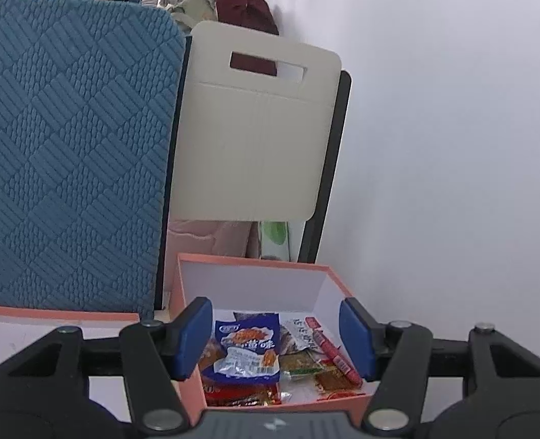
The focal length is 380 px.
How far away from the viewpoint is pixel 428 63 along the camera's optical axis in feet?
2.46

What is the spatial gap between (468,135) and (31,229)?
0.80 metres

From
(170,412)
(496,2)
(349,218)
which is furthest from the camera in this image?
(349,218)

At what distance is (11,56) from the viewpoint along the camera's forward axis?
451 millimetres

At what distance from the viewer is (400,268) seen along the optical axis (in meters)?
0.81

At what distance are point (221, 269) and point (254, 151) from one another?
231 millimetres

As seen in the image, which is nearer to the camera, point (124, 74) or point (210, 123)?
point (124, 74)

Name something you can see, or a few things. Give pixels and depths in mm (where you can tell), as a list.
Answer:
- cream folding board (257,131): 708 mm
- blue quilted cushion (68,151): 544 mm
- blue snack packet (248,349): 550 mm
- thin red stick snack (336,356)
- orange box (343,407)

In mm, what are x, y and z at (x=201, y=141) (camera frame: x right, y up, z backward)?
(-122, 138, -671)

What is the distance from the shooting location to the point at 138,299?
683 mm

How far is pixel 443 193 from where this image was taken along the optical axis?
0.71 meters

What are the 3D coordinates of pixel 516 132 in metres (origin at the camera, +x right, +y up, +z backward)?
(0.420, 0.150, -0.550)

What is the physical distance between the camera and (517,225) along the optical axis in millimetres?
545

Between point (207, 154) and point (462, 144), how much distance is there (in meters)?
0.48

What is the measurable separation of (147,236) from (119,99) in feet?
0.79

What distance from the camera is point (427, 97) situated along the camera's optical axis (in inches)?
29.85

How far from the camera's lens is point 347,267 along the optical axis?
98.6 cm
